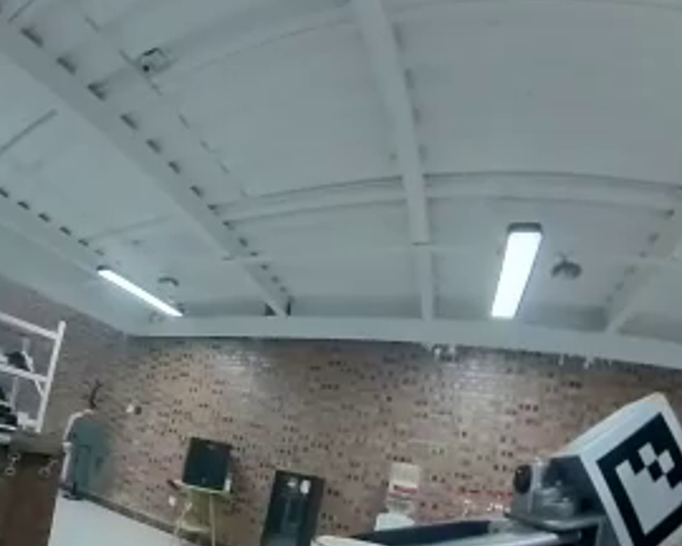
From where this photo was taken, how far away is the spot at pixel <253, 355>?
Answer:
4.18 m
Camera distance of the spot at pixel <147, 228>?
Answer:
3.18 m
Depth to the spot at pixel <195, 163>, please.
Answer:
2.51 m
i need the depth for the spot at pixel <372, 511>
Answer:
3.16 m
distance from camera to the spot at pixel <127, 173>?
Answer:
2.54 m
